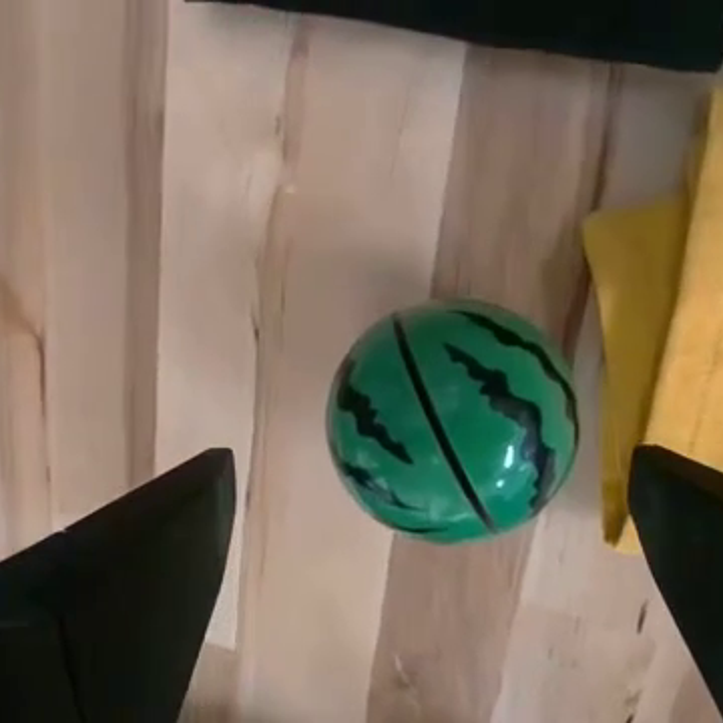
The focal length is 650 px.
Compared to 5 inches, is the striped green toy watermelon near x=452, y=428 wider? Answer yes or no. no
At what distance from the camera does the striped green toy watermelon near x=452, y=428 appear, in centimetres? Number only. 13.7
